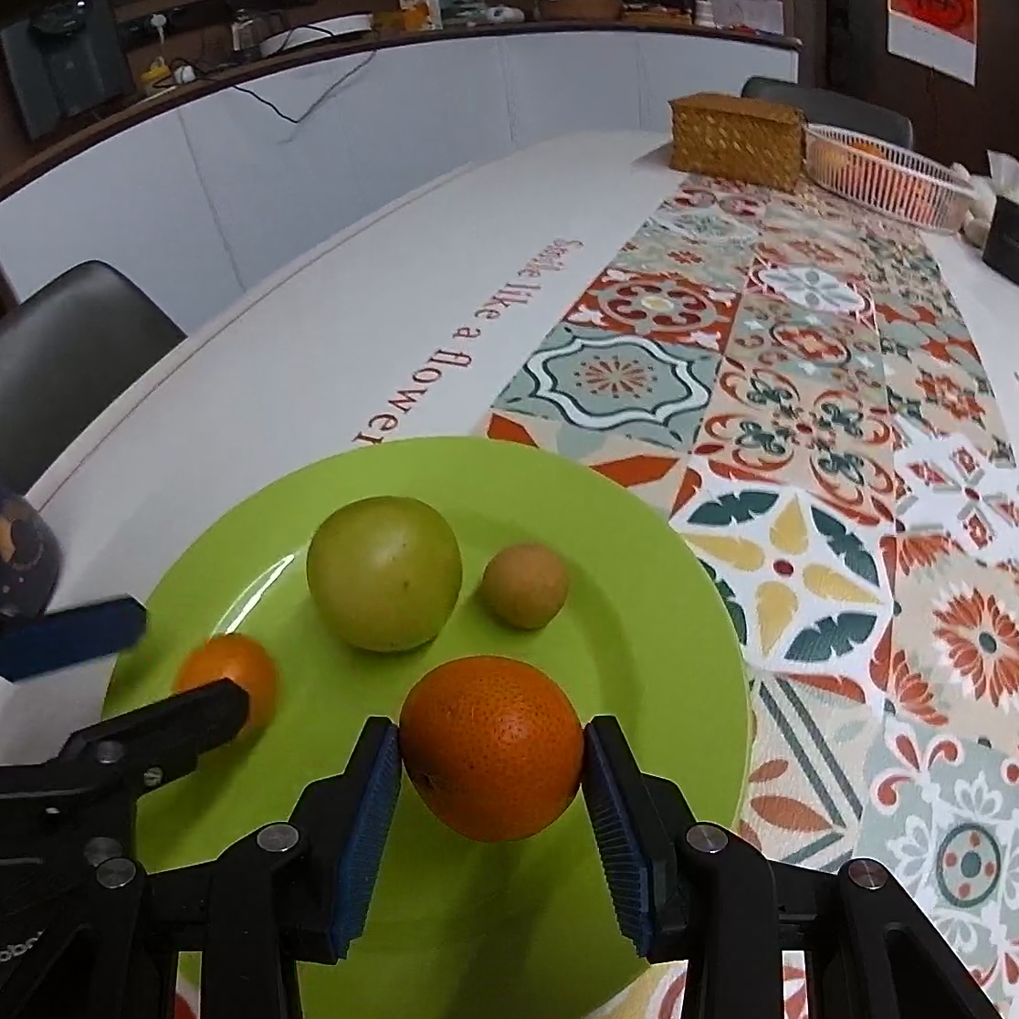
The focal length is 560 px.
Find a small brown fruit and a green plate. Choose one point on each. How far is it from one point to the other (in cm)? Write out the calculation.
Small brown fruit: pixel (526, 584), depth ~ 17.4 cm
Green plate: pixel (666, 592), depth ~ 17.5 cm
Offset in the image plane ~ 4.5 cm
Depth offset = 17.5 - 17.4 = 0.1 cm
Distance = sqrt(offset in the image plane**2 + depth offset**2) = sqrt(4.5**2 + 0.1**2) = 4.5 cm
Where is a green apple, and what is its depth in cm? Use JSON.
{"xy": [384, 573], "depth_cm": 16.2}
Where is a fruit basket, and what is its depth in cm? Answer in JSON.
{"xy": [885, 176], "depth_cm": 40.7}
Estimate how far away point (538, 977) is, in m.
0.115
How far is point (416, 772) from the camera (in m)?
0.114
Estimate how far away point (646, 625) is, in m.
0.172
